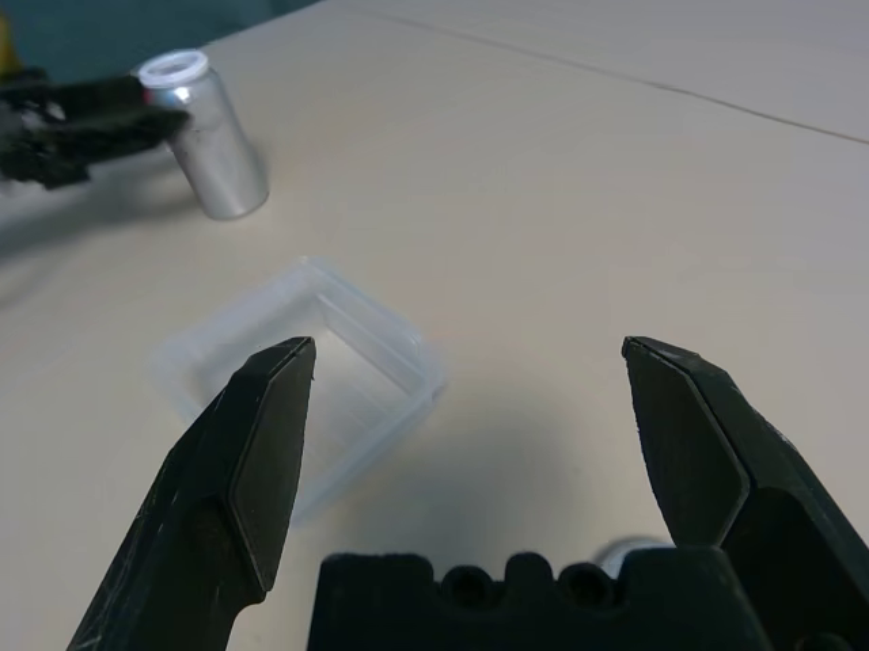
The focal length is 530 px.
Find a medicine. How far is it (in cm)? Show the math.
Position in the image: (194, 80)
Endpoints: (173, 149), (236, 118)
Size in pixels = √((236 − 173)² + (149 − 118)²) = 70 px
Actual size ≈ 5.0 cm
Distance = focal length × actual size / size in pixels = 530 × 5.0 / 70 = 37.9 cm
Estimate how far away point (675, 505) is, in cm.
9.8
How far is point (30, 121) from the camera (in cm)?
32.4
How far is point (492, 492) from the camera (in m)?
0.240
